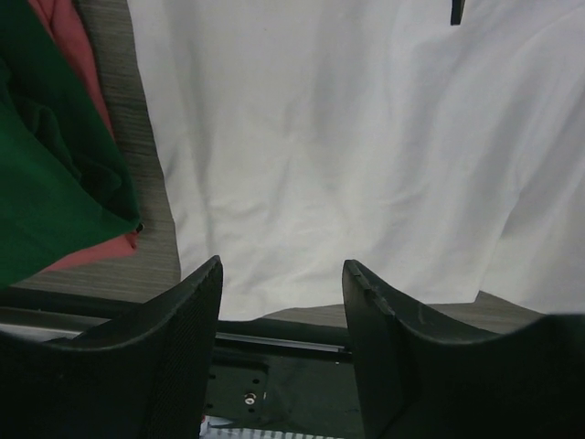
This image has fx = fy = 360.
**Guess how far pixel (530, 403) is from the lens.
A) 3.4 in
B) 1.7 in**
B

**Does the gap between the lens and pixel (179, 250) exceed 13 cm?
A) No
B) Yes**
B

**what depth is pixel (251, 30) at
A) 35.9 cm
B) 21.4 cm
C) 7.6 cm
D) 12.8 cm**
B

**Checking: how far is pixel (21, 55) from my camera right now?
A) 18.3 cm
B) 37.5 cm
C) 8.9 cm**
A

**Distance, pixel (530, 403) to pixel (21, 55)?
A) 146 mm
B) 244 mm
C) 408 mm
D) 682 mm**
B

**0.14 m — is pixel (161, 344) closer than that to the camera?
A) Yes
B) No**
A

